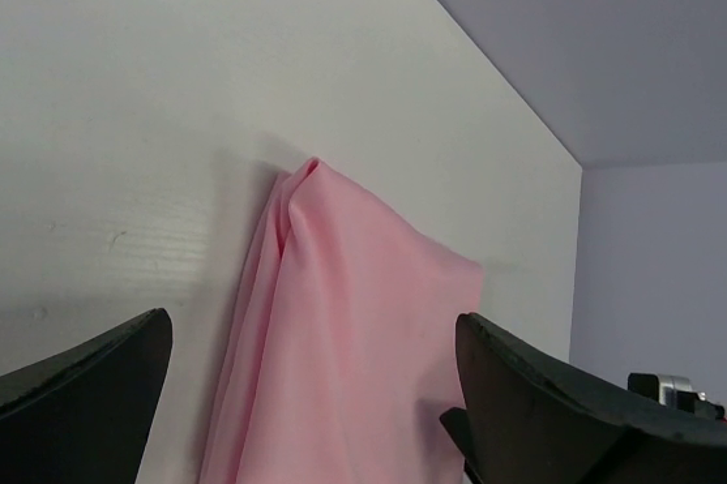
Query: Could you estimate how far the pink cloth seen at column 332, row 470 is from the camera (centimeters)? Tell me briefly.
Result: The depth is 24.5 cm.
Query: Estimate how far the pink cloth sits to the left or right of the gripper tips. Answer in centimeters. Tell me briefly.
Result: Just about 0.5 cm to the right.
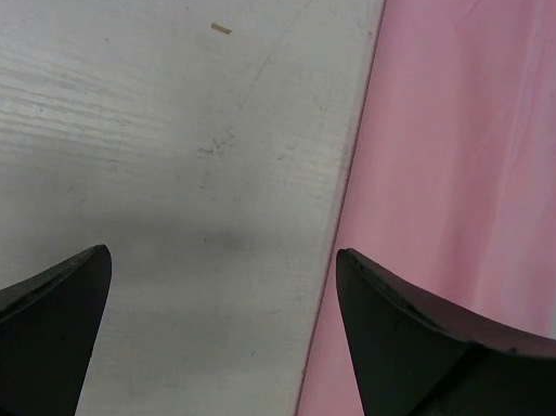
Query: Could you estimate how far the pink cloth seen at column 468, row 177 is from the camera (centimeters)? Tell me briefly.
Result: The depth is 28.3 cm.
Query: Estimate how far the pink cloth sits to the left or right of the gripper tips. Answer in centimeters. Tell me briefly.
Result: Just about 15.7 cm to the right.
